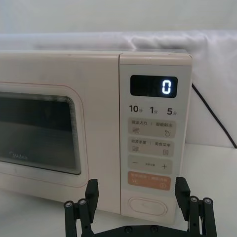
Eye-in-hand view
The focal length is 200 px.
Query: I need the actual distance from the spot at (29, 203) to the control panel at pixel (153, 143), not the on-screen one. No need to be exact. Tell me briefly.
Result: Estimated: 259 millimetres.
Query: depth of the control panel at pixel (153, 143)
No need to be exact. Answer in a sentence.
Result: It's about 242 millimetres away.
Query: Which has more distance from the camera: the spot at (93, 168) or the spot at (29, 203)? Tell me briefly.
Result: Probably the spot at (29, 203).
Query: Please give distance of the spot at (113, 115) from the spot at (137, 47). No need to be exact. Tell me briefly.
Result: About 307 millimetres.
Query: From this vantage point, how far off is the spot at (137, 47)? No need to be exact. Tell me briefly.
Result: 491 millimetres or so.
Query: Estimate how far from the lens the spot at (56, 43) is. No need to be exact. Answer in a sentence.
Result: That's 563 millimetres.
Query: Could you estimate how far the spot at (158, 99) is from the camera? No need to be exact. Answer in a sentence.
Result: The depth is 221 millimetres.
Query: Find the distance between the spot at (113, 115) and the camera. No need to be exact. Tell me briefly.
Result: Close to 246 millimetres.
